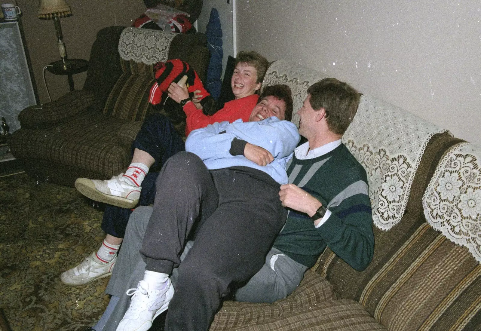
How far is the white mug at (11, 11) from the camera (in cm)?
326.0
